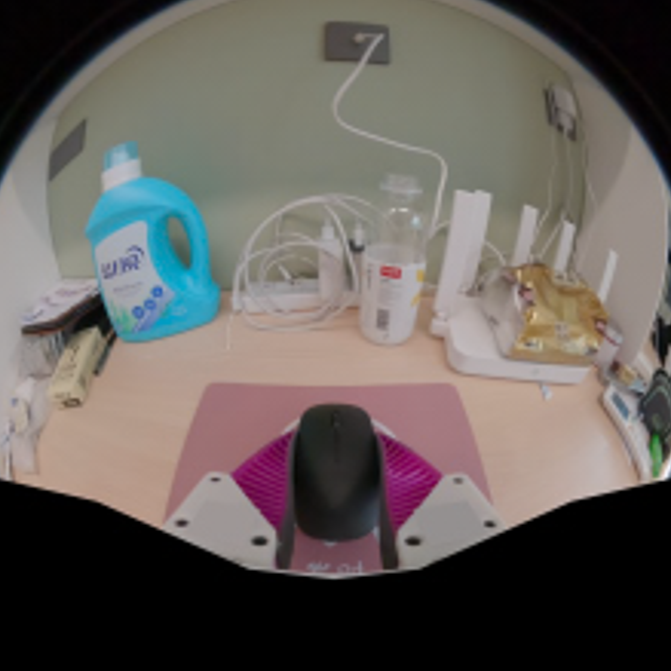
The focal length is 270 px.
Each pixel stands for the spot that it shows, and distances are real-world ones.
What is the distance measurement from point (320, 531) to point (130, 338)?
1.169ft

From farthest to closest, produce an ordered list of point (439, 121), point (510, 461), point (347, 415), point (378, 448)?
point (439, 121), point (510, 461), point (347, 415), point (378, 448)

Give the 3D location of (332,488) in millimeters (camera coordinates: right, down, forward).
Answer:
(-1, 71, 111)

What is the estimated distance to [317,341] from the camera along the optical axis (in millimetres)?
316

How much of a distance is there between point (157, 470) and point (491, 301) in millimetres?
392

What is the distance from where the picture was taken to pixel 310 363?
288 mm

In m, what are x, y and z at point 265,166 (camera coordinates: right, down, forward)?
(-0.095, -0.227, 0.301)

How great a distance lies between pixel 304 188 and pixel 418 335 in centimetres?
24.6

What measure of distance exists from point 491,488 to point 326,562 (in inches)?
5.65

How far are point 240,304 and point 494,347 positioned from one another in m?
0.325

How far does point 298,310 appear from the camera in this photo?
0.354m

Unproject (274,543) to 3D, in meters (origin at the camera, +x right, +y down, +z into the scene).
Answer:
(-0.018, 0.063, 0.061)

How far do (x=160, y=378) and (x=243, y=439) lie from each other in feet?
0.456

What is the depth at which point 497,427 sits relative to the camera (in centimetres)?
21.5

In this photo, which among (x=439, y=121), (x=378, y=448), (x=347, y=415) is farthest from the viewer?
(x=439, y=121)

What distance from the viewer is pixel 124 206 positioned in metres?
0.203

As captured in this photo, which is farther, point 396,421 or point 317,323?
point 317,323

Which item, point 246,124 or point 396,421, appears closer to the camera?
point 396,421

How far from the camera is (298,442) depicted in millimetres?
135

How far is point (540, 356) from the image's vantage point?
0.756 ft

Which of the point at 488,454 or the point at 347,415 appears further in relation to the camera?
the point at 488,454

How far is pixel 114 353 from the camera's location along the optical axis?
0.289m

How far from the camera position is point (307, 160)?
0.299 meters
